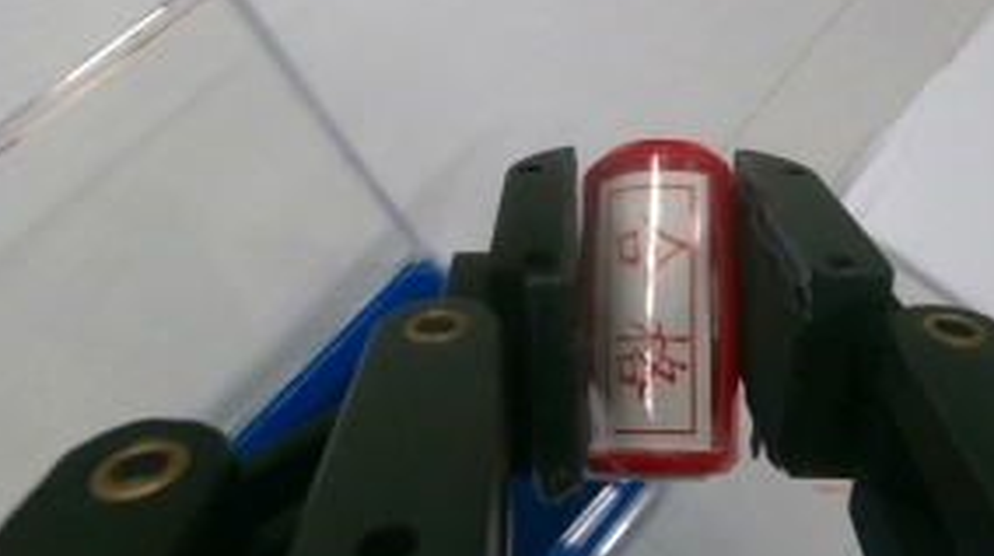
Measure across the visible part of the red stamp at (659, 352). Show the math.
Real size ≈ 4.6 cm
Edge pixels: (659, 141), (659, 477)
Size in pixels = 477 - 141 = 336 px
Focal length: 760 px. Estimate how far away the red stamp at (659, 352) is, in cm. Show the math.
Depth = focal length × real size / size in pixels = 760 × 4.6 / 336 = 10.4 cm
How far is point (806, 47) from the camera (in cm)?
24.6
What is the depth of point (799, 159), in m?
0.23
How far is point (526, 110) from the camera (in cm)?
23.5
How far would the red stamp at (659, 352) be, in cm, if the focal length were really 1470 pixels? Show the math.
Depth = focal length × real size / size in pixels = 1470 × 4.6 / 336 = 20.1 cm
